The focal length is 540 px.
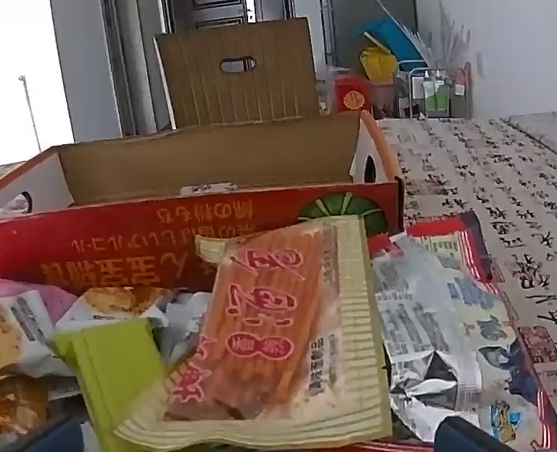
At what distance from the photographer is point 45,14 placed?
2596 millimetres

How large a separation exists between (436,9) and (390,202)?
2.52m

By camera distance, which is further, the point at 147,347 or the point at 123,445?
the point at 147,347

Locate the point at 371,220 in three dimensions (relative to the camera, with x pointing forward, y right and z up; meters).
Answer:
(0.316, 0.055, 0.004)

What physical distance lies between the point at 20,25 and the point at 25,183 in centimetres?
267.3

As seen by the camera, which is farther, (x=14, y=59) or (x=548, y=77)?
(x=14, y=59)

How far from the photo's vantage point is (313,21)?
15.117 feet

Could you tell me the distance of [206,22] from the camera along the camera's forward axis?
4.65 meters

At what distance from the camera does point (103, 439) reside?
0.18m

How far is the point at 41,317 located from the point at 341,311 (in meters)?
0.16

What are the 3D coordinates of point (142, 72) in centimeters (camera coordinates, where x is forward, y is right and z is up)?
(401.7, -104.2, 122.1)

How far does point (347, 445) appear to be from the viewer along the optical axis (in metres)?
0.16

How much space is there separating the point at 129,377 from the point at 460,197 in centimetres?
36.1

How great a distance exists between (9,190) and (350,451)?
40.5cm

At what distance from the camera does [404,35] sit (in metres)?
2.60

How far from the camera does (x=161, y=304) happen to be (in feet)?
1.02

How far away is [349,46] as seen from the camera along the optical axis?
10.042 ft

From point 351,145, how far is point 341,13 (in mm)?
2771

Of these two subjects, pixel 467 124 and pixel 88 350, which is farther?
pixel 467 124

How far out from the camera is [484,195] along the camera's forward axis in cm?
48.0

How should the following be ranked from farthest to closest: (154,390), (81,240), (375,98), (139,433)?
(375,98)
(81,240)
(154,390)
(139,433)

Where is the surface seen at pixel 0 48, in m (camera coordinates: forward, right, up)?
(2.656, -1.545, 1.053)

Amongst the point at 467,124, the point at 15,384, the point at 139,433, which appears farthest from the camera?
the point at 467,124
